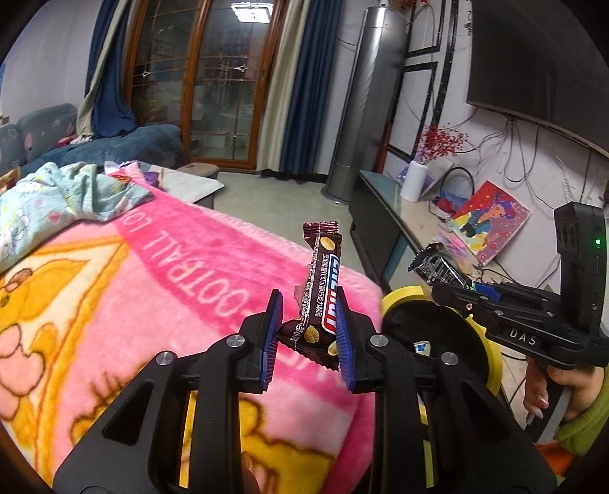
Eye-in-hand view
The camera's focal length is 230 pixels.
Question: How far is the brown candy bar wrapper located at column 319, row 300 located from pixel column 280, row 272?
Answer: 0.217 m

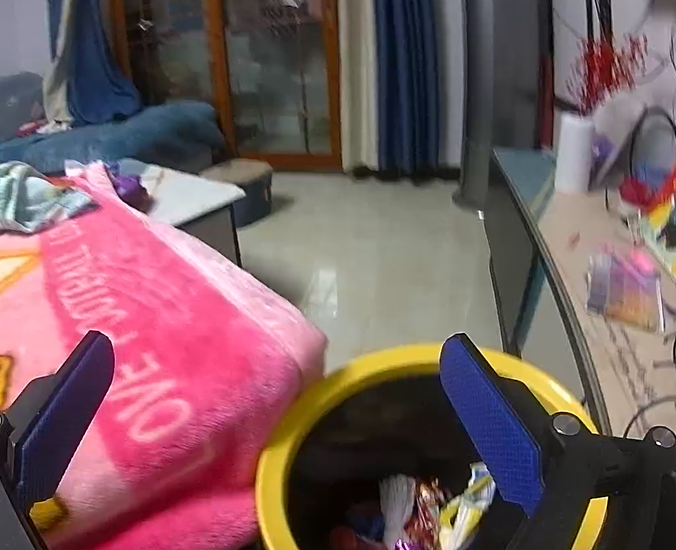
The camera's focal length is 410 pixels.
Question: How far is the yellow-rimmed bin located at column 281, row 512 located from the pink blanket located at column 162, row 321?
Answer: 0.199 m

